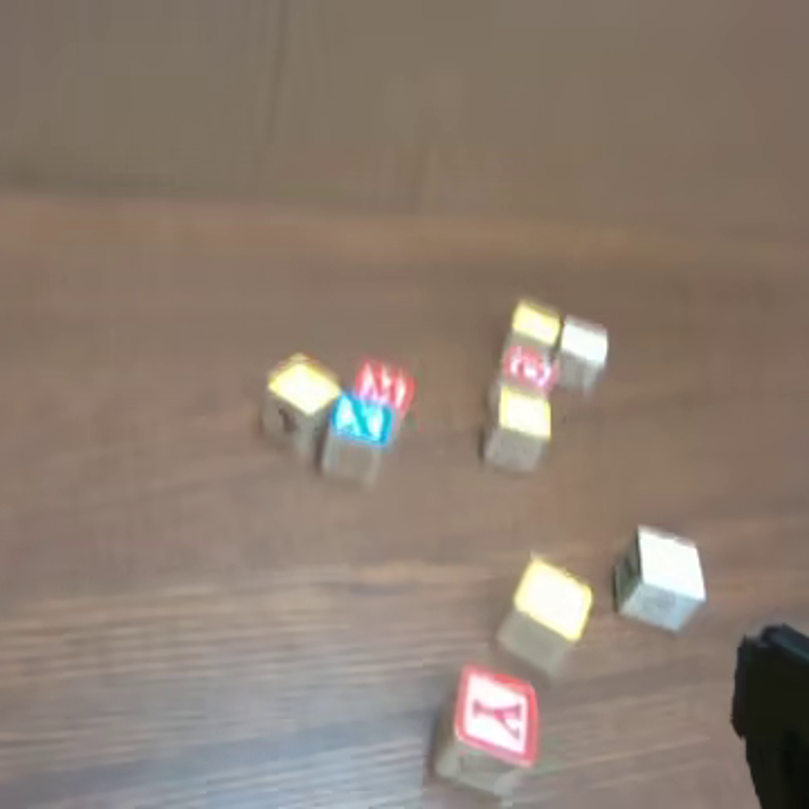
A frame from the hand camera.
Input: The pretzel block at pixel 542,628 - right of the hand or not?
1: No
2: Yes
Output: 2
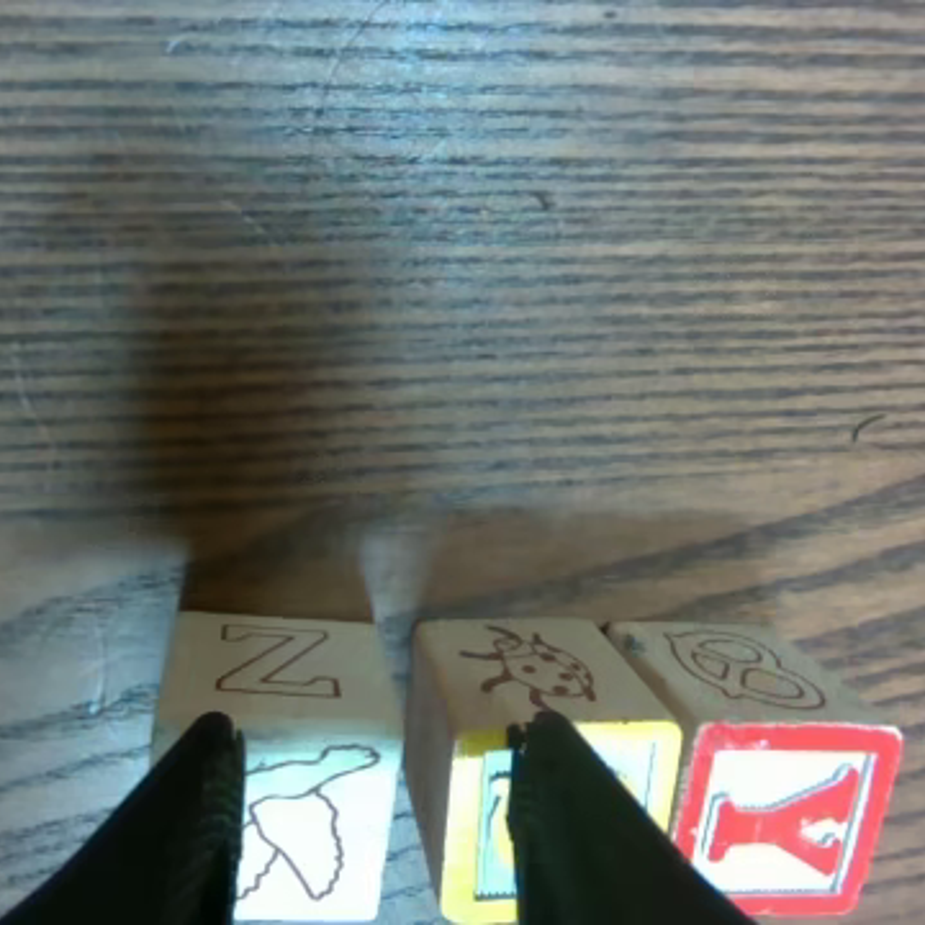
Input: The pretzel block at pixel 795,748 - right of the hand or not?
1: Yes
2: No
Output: 1
